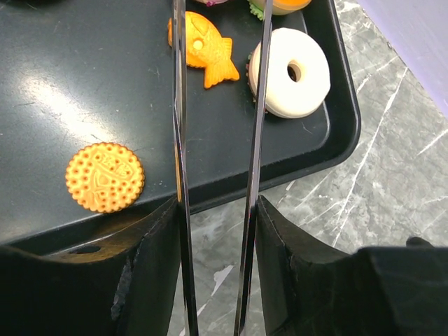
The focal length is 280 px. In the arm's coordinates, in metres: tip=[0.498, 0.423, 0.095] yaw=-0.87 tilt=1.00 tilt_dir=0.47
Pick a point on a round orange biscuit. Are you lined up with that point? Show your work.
Round orange biscuit: at (105, 175)
Going straight down, the gripper lands at: (200, 198)
Offset right in the image ≈ -0.062 m
Offset up in the image ≈ 0.016 m
Image right, in the arm's axes = (cos(yaw), sin(yaw)) = (cos(-0.87), sin(-0.87)) = (0.645, -0.764)
Image up, in the arm's axes = (-sin(yaw), cos(yaw)) = (0.764, 0.645)
Move = offset right · image right + offset up · image up = -0.062 · (0.645, -0.764) + 0.016 · (0.764, 0.645) = (-0.028, 0.058) m
New position = tip + move = (0.498, 0.423) + (-0.028, 0.058) = (0.470, 0.481) m
Distance to move = √((-0.028)² + 0.058²) = 0.064 m
Lined up (within 0.02 m)? 0.064 ≥ 0.02, so no
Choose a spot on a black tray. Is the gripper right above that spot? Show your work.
Black tray: at (86, 80)
Going straight down, the gripper lands at: (200, 198)
Offset right in the image ≈ -0.078 m
Offset up in the image ≈ 0.081 m
Image right, in the arm's axes = (cos(yaw), sin(yaw)) = (cos(-0.87), sin(-0.87)) = (0.645, -0.764)
Image up, in the arm's axes = (-sin(yaw), cos(yaw)) = (0.764, 0.645)
Move = offset right · image right + offset up · image up = -0.078 · (0.645, -0.764) + 0.081 · (0.764, 0.645) = (0.012, 0.112) m
New position = tip + move = (0.498, 0.423) + (0.012, 0.112) = (0.510, 0.535) m
Distance to move = √(0.012² + 0.112²) = 0.113 m
Lined up (within 0.02 m)? 0.113 ≥ 0.02, so no
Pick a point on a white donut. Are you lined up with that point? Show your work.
White donut: at (291, 98)
Going straight down, the gripper lands at: (200, 198)
Offset right in the image ≈ 0.068 m
Offset up in the image ≈ 0.076 m
Image right, in the arm's axes = (cos(yaw), sin(yaw)) = (cos(-0.87), sin(-0.87)) = (0.645, -0.764)
Image up, in the arm's axes = (-sin(yaw), cos(yaw)) = (0.764, 0.645)
Move = offset right · image right + offset up · image up = 0.068 · (0.645, -0.764) + 0.076 · (0.764, 0.645) = (0.102, -0.003) m
New position = tip + move = (0.498, 0.423) + (0.102, -0.003) = (0.600, 0.420) m
Distance to move = √(0.102² + (-0.003)²) = 0.102 m
Lined up (within 0.02 m)? 0.102 ≥ 0.02, so no
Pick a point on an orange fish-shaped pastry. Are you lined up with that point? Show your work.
Orange fish-shaped pastry: at (208, 50)
Going straight down, the gripper lands at: (200, 198)
Offset right in the image ≈ 0.006 m
Offset up in the image ≈ 0.109 m
Image right, in the arm's axes = (cos(yaw), sin(yaw)) = (cos(-0.87), sin(-0.87)) = (0.645, -0.764)
Image up, in the arm's axes = (-sin(yaw), cos(yaw)) = (0.764, 0.645)
Move = offset right · image right + offset up · image up = 0.006 · (0.645, -0.764) + 0.109 · (0.764, 0.645) = (0.087, 0.066) m
New position = tip + move = (0.498, 0.423) + (0.087, 0.066) = (0.585, 0.489) m
Distance to move = √(0.087² + 0.066²) = 0.109 m
Lined up (within 0.02 m)? 0.109 ≥ 0.02, so no
